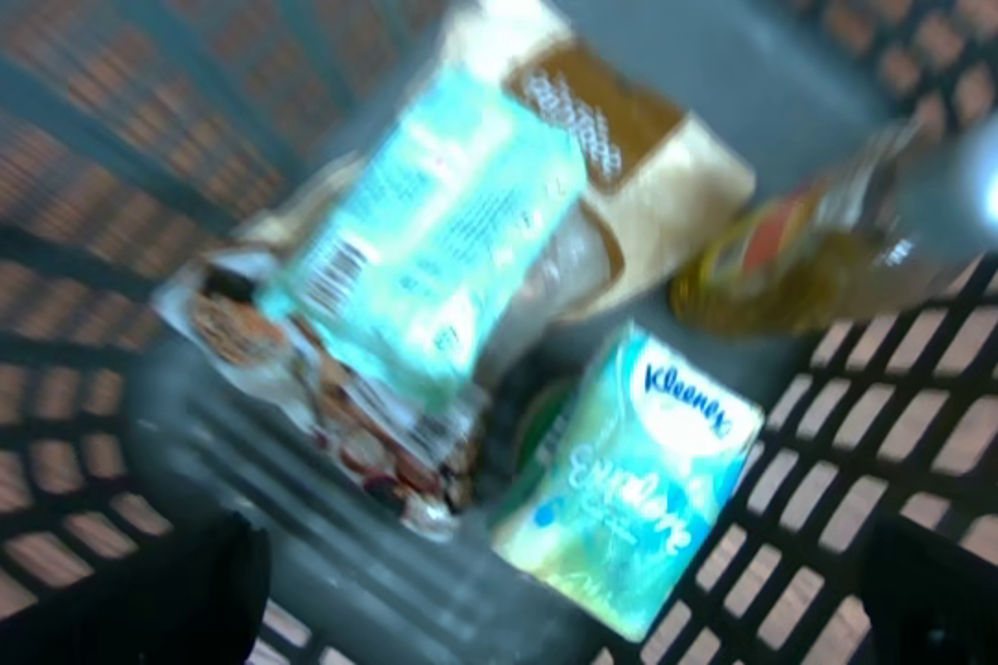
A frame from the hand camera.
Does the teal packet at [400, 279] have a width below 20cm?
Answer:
Yes
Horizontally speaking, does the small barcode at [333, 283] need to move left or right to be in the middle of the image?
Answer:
Right
